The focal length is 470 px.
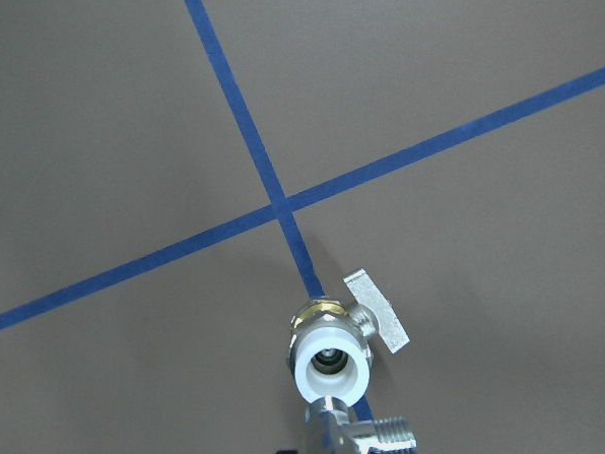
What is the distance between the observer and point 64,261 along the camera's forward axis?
12.11 inches

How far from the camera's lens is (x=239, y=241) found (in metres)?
0.303

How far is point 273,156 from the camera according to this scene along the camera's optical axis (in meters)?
0.299

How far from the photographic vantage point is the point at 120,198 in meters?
0.304

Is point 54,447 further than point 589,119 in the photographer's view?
Yes

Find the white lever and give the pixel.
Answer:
(378, 312)

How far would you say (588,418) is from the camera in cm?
30.2

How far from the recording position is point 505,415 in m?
0.304

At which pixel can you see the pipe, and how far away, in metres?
(362, 441), 0.160 metres

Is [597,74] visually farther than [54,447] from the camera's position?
No

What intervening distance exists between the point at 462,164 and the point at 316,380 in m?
0.164

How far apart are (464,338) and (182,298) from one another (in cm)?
18.4

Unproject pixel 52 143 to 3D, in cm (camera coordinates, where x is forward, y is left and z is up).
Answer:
(30.3, 16.3, 5.4)

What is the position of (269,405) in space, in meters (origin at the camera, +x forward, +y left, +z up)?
(0.309, 0.022, -0.118)

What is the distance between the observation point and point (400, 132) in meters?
0.296

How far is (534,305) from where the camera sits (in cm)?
29.9

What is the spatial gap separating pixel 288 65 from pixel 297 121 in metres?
0.035

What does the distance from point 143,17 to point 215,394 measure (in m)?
0.249

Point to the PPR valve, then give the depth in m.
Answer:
(329, 362), 0.232 m
